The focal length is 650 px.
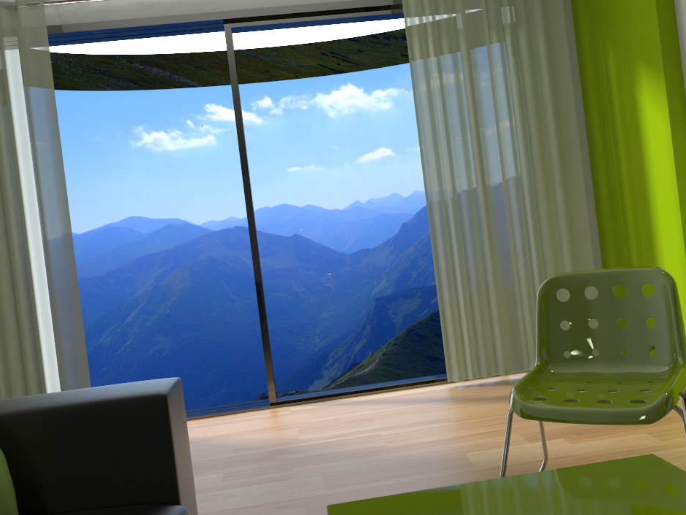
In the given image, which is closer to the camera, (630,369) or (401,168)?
(630,369)

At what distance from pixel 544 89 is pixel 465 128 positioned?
56cm

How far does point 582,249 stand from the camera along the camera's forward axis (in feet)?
13.4

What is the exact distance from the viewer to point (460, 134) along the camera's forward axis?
13.1ft

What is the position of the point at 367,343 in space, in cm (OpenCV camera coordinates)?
(39, 137, 1029)

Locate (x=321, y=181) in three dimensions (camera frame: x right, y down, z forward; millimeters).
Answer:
(-347, -1210, 10251)

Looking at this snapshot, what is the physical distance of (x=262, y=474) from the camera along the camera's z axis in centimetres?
283

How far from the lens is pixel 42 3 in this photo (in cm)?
375

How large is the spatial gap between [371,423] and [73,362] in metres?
1.79

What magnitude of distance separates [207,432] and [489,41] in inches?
113

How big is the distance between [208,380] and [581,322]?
8456 millimetres

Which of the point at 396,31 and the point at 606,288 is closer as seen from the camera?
the point at 606,288

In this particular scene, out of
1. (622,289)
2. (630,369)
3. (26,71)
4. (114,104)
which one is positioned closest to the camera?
(630,369)

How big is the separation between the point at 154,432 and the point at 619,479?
1.14 metres

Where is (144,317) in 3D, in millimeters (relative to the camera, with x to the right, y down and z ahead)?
(-2979, 903, 9733)

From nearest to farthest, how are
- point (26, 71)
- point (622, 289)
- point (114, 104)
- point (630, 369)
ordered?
point (630, 369) < point (26, 71) < point (622, 289) < point (114, 104)

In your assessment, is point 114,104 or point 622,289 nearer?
point 622,289

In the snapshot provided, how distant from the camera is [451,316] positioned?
3.99m

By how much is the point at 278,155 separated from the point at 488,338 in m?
6.81

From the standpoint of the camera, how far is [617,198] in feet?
12.9

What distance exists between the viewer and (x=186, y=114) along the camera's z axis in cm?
998

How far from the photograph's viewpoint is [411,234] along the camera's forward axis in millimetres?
10164

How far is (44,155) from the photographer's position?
3773 mm
